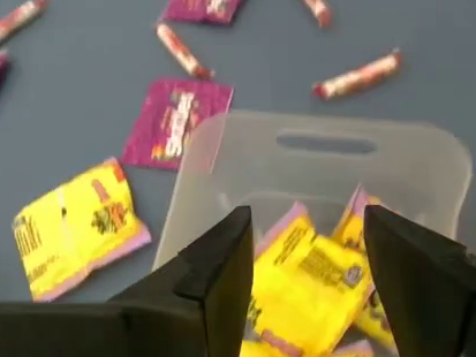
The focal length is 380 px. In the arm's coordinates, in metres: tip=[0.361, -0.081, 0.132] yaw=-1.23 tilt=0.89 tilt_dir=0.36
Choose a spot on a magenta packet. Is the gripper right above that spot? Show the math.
Magenta packet: pixel (183, 101)
Spot straight below the gripper: (297, 299)
Offset right in the picture ≈ -0.086 m
Offset up in the picture ≈ 0.159 m
Picture right, in the arm's axes = (cos(yaw), sin(yaw)) = (cos(-1.23), sin(-1.23)) = (0.334, -0.942)
Picture up, in the arm's axes = (-sin(yaw), cos(yaw)) = (0.942, 0.334)
Move = offset right · picture right + offset up · picture up = -0.086 · (0.334, -0.942) + 0.159 · (0.942, 0.334) = (0.121, 0.134) m
New position = tip + move = (0.361, -0.081) + (0.121, 0.134) = (0.482, 0.053) m
Distance to move = √(0.121² + 0.134²) = 0.181 m
Lined up (within 0.02 m)? 0.181 ≥ 0.02, so no
